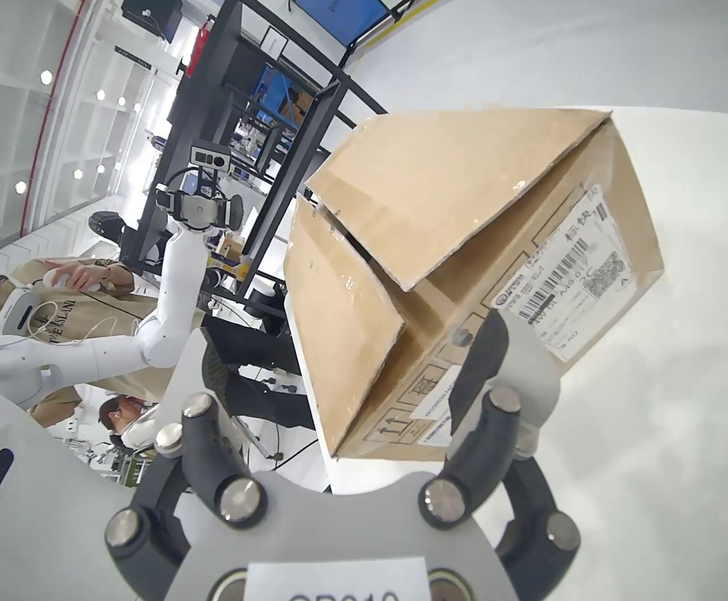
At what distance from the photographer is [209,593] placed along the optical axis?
0.145 ft

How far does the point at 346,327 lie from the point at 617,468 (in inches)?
8.52

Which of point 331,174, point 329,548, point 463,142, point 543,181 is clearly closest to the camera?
point 329,548

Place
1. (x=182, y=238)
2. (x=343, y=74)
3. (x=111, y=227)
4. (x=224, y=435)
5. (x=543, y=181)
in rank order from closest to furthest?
(x=224, y=435), (x=543, y=181), (x=182, y=238), (x=343, y=74), (x=111, y=227)

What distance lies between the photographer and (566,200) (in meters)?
0.118

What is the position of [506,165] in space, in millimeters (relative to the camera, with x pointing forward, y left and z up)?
(124, -67, 61)

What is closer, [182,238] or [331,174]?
[331,174]

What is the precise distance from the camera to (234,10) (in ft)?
2.057

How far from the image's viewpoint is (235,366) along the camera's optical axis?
1.107 meters

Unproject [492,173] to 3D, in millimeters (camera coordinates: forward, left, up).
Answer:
(127, -62, 58)

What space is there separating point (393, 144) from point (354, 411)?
20.7 centimetres

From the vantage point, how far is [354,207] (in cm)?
21.5

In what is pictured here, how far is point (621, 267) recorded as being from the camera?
0.532 feet

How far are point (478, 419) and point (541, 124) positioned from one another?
13.4 cm

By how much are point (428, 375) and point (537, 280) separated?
0.075 meters

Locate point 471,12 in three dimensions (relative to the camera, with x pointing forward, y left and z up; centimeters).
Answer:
(179.7, -78.7, 203.9)

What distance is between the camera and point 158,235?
0.920 meters

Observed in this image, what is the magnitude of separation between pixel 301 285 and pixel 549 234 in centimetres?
23.2

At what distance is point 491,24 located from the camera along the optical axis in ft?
5.124

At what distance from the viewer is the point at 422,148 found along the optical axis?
188 mm

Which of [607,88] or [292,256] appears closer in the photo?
[292,256]

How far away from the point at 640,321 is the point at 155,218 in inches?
41.92

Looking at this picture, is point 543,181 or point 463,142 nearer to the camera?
point 543,181
